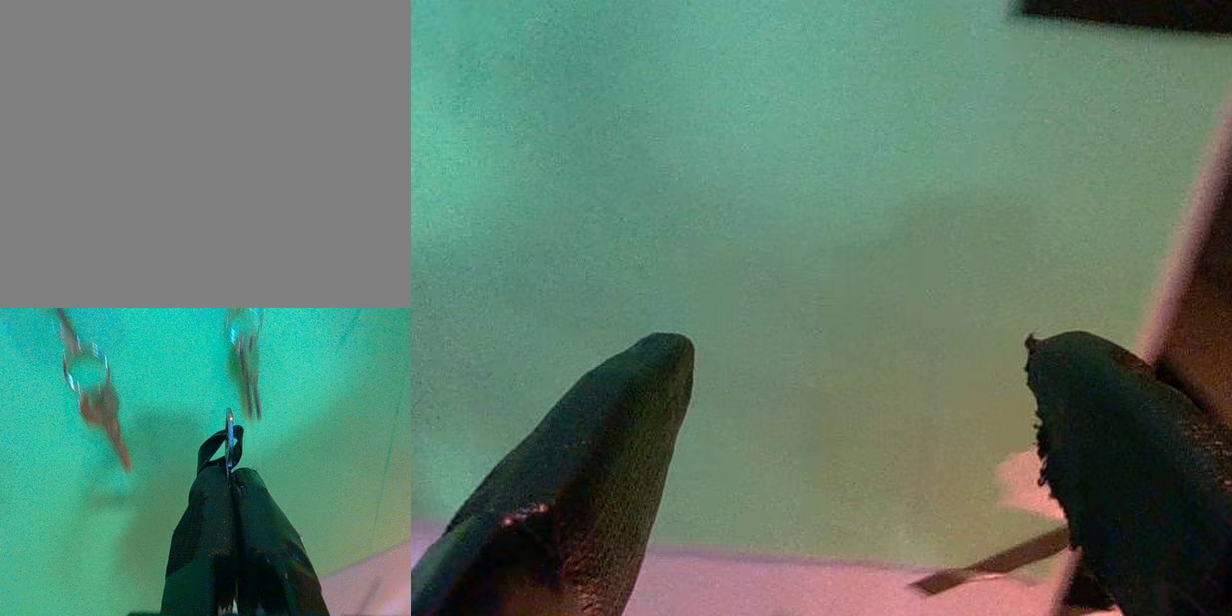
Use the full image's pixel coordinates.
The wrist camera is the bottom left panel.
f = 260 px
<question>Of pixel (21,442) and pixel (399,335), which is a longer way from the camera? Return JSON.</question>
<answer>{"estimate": "pixel (399,335)"}</answer>
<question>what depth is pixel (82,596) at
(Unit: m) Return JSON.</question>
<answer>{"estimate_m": 0.213}</answer>
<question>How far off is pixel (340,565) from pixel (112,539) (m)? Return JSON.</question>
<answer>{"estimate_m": 0.267}</answer>
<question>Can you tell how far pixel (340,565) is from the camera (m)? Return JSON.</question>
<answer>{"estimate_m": 0.311}</answer>
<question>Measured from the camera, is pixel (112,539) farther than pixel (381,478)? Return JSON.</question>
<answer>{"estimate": false}</answer>
